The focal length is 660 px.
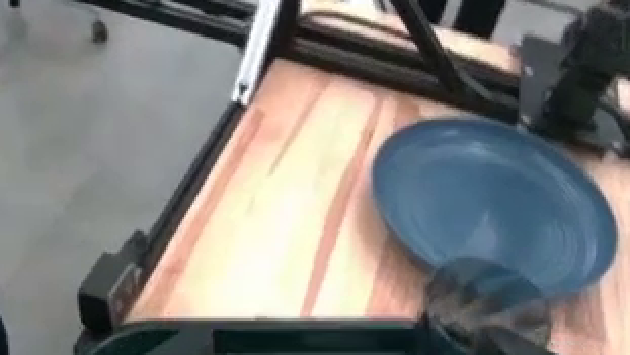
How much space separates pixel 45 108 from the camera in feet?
6.675

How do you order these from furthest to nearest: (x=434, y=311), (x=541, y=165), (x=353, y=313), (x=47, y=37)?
(x=47, y=37) > (x=541, y=165) > (x=353, y=313) > (x=434, y=311)

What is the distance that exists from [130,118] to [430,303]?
1740 mm

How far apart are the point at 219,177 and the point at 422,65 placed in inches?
13.25

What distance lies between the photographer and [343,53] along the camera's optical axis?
0.874 m

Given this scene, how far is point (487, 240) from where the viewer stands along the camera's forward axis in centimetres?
67.2

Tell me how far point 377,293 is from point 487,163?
24.9cm

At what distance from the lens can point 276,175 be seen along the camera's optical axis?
2.277 feet

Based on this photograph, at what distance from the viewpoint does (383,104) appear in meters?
0.822

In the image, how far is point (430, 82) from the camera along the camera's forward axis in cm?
85.1

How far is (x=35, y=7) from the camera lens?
2.446 m

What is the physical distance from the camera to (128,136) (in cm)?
200.2

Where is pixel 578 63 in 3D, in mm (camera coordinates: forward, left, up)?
(779, -299, 127)

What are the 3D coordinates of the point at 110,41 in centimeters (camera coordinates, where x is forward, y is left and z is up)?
(236.0, 73.5, 48.0)

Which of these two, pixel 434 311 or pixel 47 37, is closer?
pixel 434 311

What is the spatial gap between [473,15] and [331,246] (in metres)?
0.785

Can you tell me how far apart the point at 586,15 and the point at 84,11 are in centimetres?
213.0

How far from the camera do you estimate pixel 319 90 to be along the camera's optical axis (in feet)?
2.697

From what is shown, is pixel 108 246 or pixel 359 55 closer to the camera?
pixel 359 55

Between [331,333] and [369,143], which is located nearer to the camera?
[331,333]

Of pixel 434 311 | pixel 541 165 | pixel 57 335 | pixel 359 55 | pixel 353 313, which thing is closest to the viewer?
pixel 434 311

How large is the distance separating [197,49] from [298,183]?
1821 mm

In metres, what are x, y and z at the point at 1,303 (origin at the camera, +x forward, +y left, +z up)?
(1.496, 0.749, -0.298)
